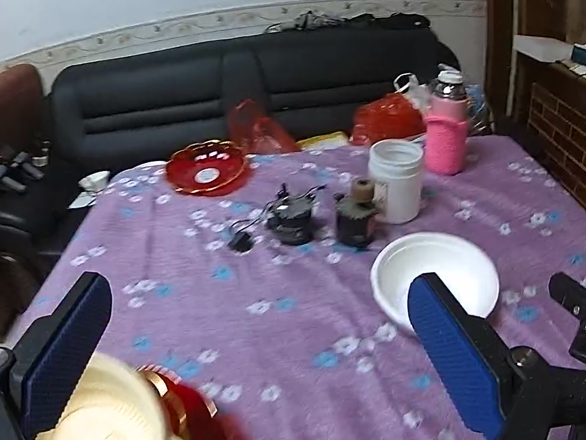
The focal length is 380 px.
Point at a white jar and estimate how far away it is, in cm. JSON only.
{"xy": [393, 160], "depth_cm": 53.9}
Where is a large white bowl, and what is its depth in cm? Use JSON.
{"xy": [466, 270], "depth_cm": 41.1}
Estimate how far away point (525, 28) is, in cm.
120.6
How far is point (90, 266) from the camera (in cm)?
53.4
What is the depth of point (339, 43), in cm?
154.9
